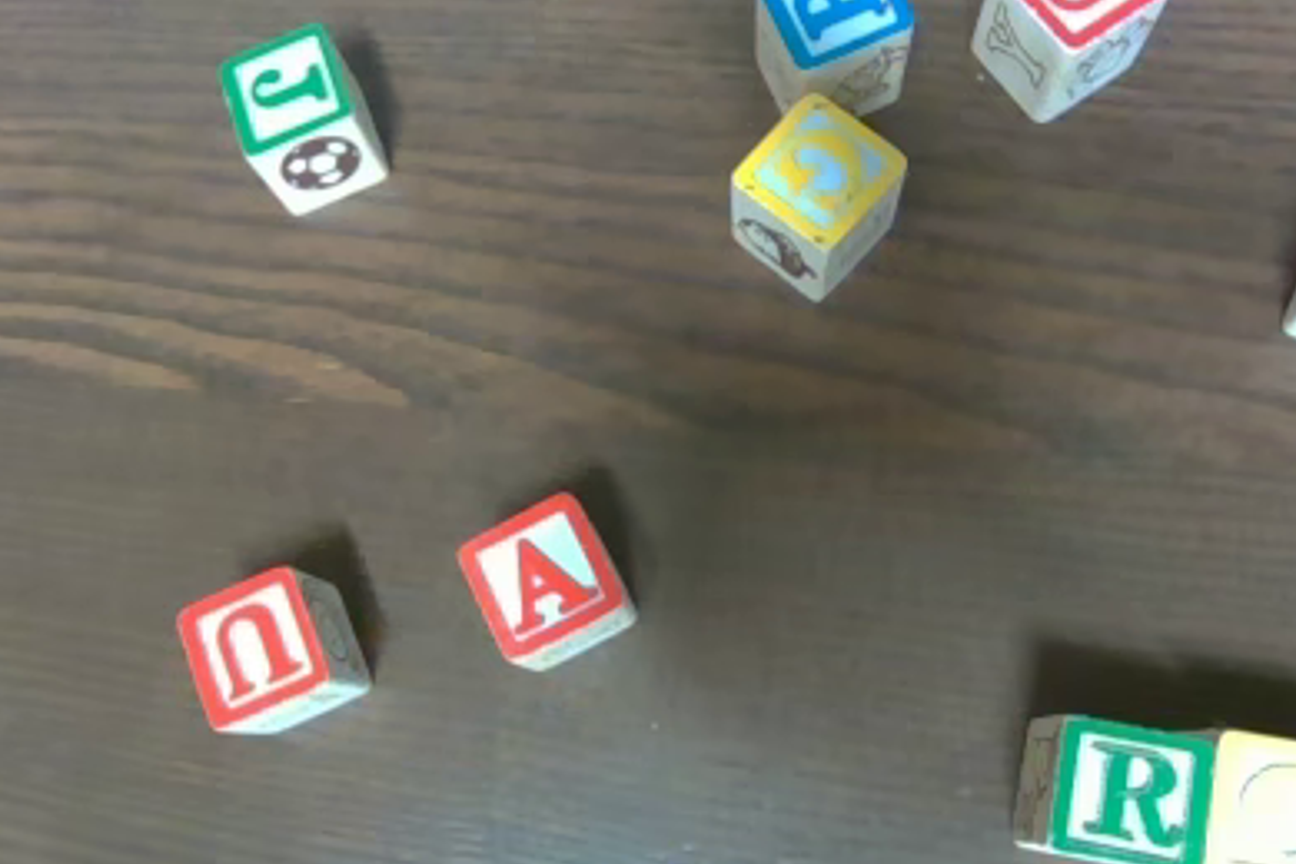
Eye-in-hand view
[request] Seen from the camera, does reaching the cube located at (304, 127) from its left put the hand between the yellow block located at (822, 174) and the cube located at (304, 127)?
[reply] no
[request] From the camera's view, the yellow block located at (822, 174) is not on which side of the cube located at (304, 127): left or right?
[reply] left
